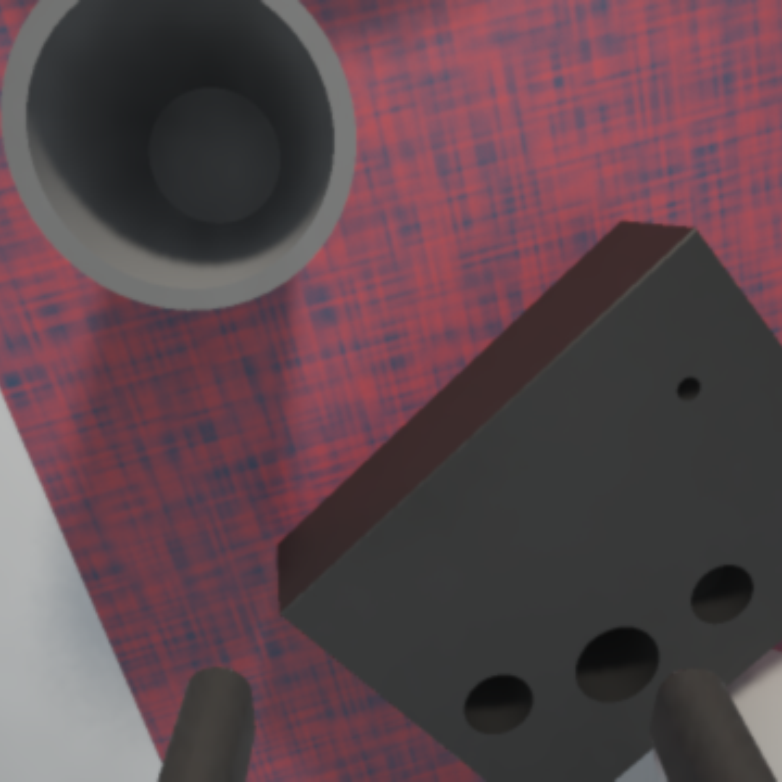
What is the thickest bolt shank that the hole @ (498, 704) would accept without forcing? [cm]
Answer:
1.8
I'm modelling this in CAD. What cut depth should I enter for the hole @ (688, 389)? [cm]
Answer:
0.7
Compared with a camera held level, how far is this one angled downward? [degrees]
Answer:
71
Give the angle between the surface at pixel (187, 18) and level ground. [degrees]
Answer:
86
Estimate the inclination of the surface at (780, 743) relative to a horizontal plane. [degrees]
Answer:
87
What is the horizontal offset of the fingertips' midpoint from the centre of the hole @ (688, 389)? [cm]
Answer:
7.7
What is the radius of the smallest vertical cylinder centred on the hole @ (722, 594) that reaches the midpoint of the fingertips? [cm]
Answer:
9.0
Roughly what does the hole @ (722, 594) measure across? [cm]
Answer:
1.7
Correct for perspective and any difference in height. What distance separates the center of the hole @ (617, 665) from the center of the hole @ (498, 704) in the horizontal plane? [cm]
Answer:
3.3
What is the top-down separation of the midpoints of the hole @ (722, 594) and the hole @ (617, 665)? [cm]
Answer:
3.2
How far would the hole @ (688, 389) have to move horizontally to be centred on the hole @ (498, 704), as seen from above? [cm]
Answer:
9.2
